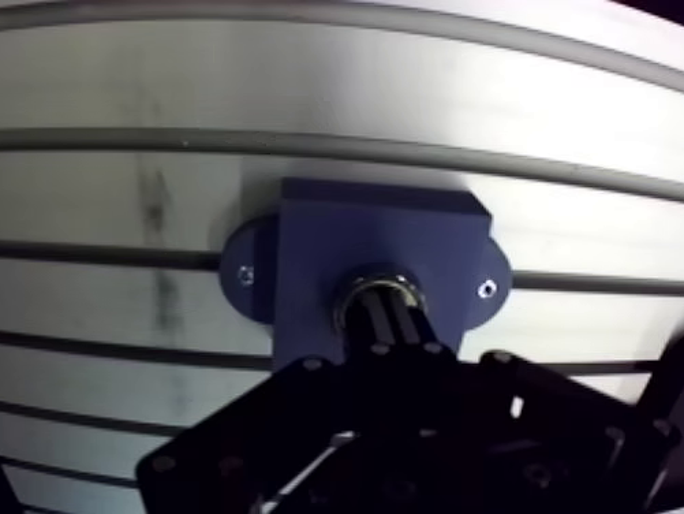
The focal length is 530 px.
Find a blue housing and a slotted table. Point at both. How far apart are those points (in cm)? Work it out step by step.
Blue housing: at (376, 224), depth ≈ 17.8 cm
Slotted table: at (96, 97), depth ≈ 18.1 cm
Difference in the image plane ≈ 11.3 cm
Depth difference = 18.1 − 17.8 = 0.3 cm
Total distance = √(difference in the image plane² + depth difference²) = √(11.3² + 0.3²) = 11.3 cm
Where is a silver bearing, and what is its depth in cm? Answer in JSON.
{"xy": [378, 279], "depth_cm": 18.0}
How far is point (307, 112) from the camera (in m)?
0.184
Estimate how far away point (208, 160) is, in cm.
19.2
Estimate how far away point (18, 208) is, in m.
0.201
